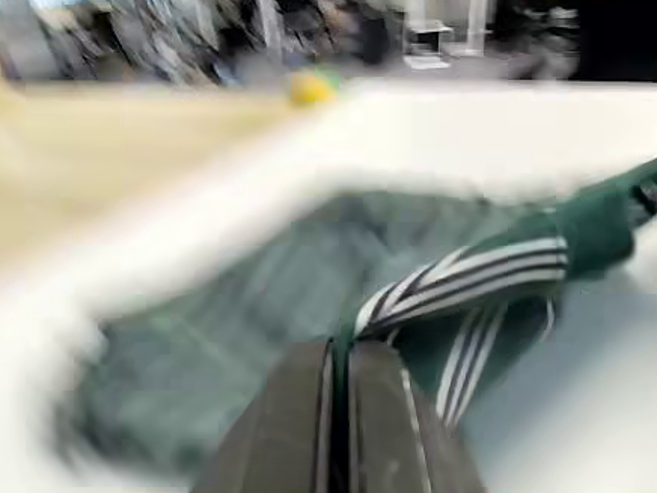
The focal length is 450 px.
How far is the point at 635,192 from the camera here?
18.4 centimetres

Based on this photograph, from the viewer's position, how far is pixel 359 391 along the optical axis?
0.230 ft

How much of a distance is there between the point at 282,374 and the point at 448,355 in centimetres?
4.6

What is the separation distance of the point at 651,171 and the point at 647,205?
0.045 ft

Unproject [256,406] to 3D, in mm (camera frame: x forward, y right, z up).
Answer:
(69, -11, -25)

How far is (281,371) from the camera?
0.077 m

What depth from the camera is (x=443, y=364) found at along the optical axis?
0.104 meters

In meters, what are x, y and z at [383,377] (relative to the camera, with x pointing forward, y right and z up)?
(0.073, 0.009, -0.022)

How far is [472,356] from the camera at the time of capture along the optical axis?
0.105 meters

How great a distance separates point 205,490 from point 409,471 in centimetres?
2.7

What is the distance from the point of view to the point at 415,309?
0.098m

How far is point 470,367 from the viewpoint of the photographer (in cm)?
10.5

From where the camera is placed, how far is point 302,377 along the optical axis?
7.5 cm

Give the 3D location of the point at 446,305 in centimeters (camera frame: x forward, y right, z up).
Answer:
(10.1, 2.6, -1.3)

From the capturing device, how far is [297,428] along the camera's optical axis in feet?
0.209
